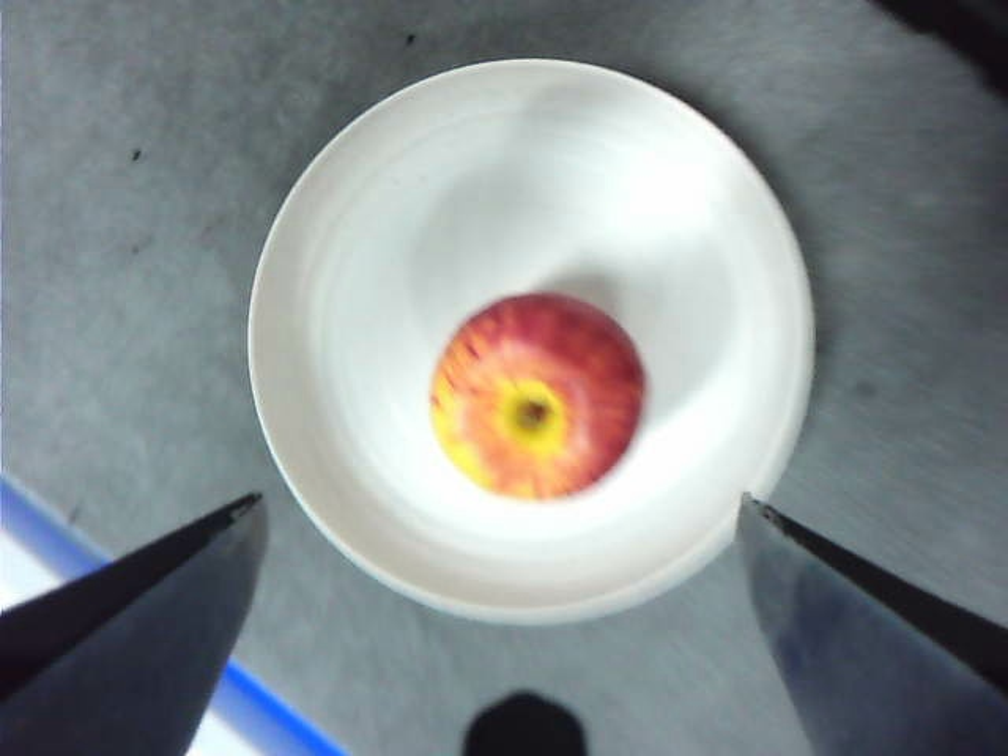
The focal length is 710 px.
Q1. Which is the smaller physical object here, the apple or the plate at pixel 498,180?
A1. The apple.

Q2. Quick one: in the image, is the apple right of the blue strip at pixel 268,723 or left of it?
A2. Right.

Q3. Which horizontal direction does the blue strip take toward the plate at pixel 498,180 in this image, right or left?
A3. Right.

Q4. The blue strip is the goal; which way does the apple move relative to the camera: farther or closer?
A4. Farther.

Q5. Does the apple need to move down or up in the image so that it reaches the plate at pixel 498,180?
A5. Up.

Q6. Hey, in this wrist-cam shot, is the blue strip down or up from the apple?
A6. Down.

